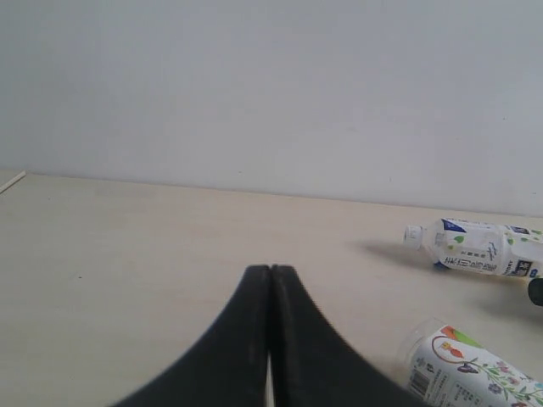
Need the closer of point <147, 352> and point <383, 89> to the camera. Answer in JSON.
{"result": "point <147, 352>"}
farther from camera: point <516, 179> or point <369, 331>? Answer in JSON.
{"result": "point <516, 179>"}
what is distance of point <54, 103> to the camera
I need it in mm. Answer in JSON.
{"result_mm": 632}
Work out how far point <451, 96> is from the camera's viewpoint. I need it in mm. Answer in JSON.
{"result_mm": 626}
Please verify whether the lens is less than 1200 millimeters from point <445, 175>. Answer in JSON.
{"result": true}
